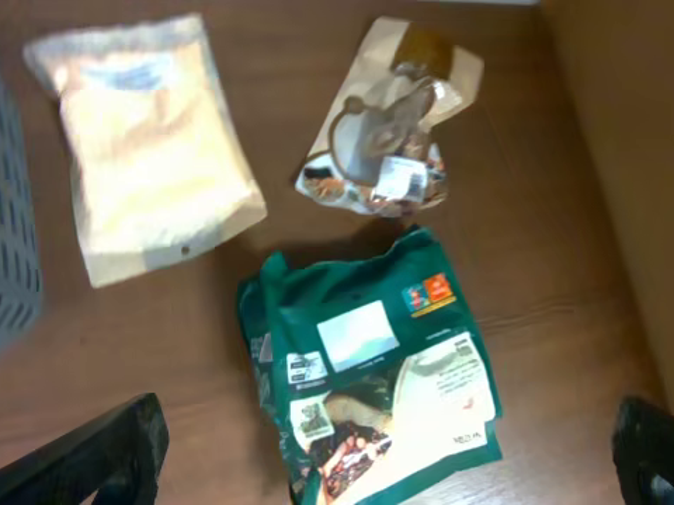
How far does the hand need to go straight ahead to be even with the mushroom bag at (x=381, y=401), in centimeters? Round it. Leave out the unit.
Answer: 21
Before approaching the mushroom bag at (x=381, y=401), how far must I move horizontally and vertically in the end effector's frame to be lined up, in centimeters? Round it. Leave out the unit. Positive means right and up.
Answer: (-1, -19)
